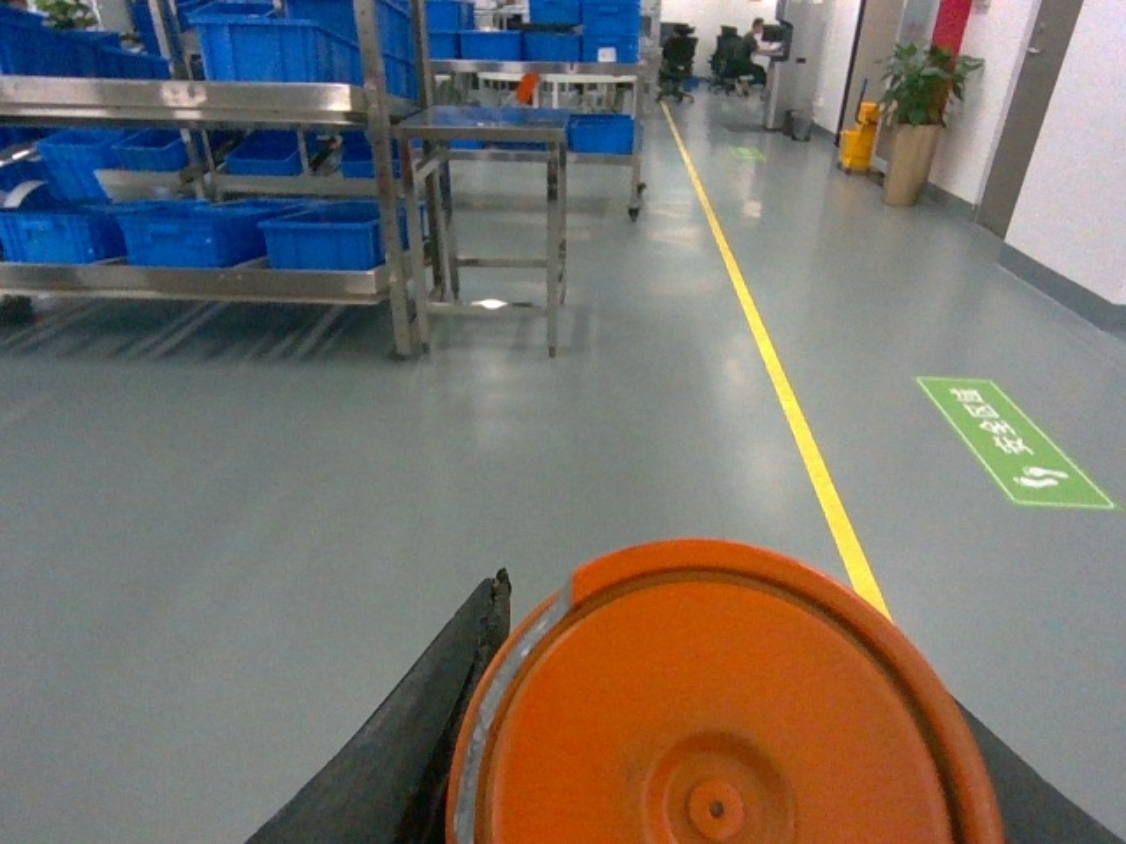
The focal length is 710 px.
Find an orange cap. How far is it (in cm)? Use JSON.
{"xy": [722, 705], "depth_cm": 6.3}
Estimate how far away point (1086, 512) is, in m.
1.807
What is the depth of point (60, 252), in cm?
232.1
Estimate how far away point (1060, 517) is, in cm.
178.4
